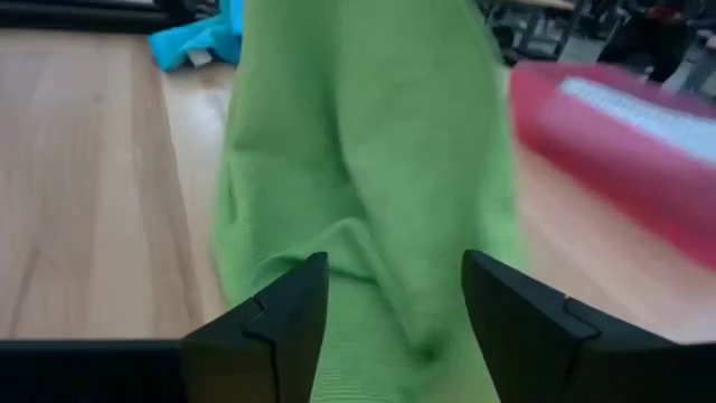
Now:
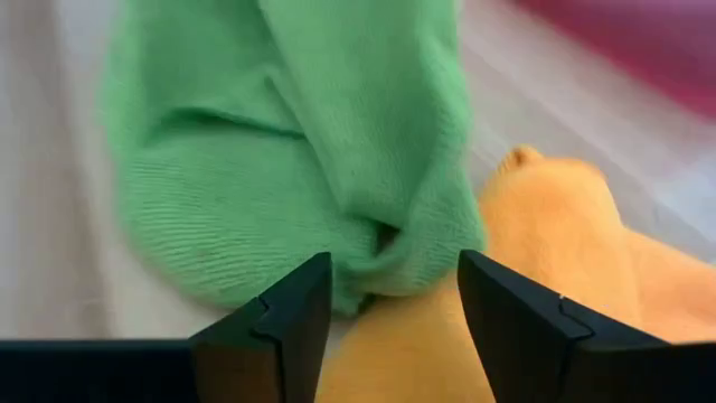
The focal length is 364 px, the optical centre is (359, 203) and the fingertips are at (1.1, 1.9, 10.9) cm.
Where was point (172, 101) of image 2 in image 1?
[274, 249]
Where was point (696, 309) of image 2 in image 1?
out of view
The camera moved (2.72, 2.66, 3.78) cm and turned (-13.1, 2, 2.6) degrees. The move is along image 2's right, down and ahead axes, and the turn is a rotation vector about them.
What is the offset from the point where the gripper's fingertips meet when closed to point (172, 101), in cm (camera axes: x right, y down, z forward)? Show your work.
In image 1: (274, 249)
Lens distortion: small
With the camera's turn undone = (274, 249) rotated by (13.1, -2, -2.6) degrees = (261, 170)
Disparity in x = 261 − 172 = 89 px
Pixels from centre = 261 − 359 = -98 px
Depth = (focal length × move right − pixels from centre × move ahead) ÷ disparity = (364 × 2.72 − (-98) × 3.78) ÷ 89 = (990.08 − (-370.44)) ÷ 89 = 1360.52 ÷ 89 = 15.3 cm
Right of the camera = (x − centre x) × depth ÷ focal length = (172 − 359) × 15.3 ÷ 364 = -7.9 cm
Down from the camera = (y − centre y) × depth ÷ focal length = (101 − 203) × 15.3 ÷ 364 = -4.3 cm
Offset = (right, down, depth) − fingertips = (-7.9, -4.3, 15.3) − (1.1, 1.9, 10.9) = (-9.0, -6.2, 4.4) cm
If I closed now, would that point be between the fingertips? no
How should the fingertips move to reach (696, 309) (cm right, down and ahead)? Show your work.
In image 1: out of view, so can't triangulate
Estimated depth ≈ 13.4 cm
Right of the camera ≈ 12.6 cm
Down from the camera ≈ 3.9 cm
Offset = (right, down, depth) − fingertips = (12.6, 3.9, 13.4) − (1.1, 1.9, 10.9) = (11.5, 2.0, 2.5) cm
If I closed now, would that point be between the fingertips? no
